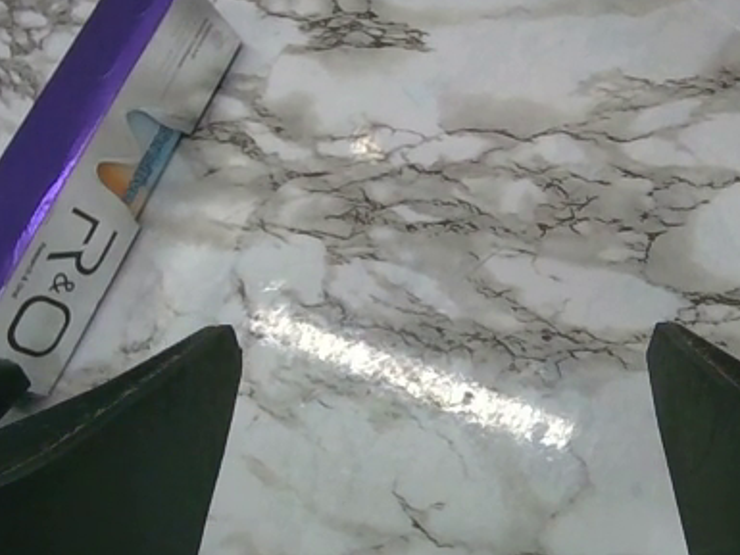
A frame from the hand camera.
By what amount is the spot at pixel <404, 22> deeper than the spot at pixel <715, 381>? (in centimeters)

It's 24.6 cm farther away.

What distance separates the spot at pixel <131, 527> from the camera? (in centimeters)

The camera is 11.1 cm from the spot at pixel <131, 527>.

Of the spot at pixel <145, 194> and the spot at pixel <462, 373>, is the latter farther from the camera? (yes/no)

no

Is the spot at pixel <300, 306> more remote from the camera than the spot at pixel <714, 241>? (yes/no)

yes

